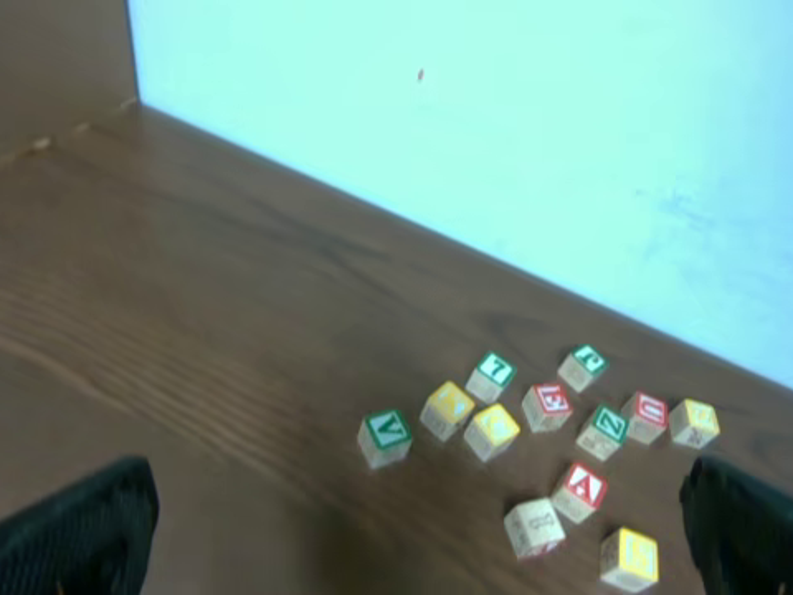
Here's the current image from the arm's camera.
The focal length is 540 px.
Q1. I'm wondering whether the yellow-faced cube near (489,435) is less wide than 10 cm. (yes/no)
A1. yes

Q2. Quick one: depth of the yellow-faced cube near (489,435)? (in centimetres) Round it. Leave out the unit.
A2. 43

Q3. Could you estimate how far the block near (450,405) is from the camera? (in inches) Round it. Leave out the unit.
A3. 17

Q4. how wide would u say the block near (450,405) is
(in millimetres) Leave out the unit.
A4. 41

